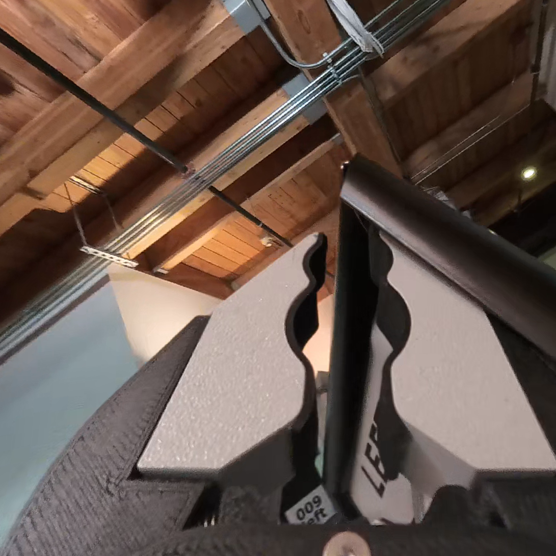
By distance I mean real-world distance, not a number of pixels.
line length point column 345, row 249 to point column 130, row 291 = 3.10 metres
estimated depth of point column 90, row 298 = 3.01 metres
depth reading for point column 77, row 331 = 2.98 metres
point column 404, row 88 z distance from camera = 2.89 metres
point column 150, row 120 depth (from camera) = 2.77 metres
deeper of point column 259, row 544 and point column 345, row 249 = Point column 345, row 249
